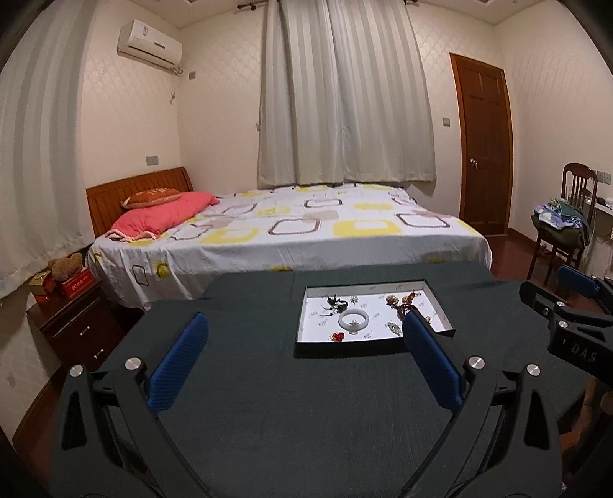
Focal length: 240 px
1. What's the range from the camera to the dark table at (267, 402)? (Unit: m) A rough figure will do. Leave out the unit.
0.33
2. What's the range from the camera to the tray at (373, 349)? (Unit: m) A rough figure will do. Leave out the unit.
0.41
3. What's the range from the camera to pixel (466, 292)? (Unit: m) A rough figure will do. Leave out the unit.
0.54
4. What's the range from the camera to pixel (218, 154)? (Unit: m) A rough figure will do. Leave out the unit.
2.13
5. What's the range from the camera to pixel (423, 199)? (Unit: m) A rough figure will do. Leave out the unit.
2.10
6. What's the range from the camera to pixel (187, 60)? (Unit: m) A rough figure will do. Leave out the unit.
1.72
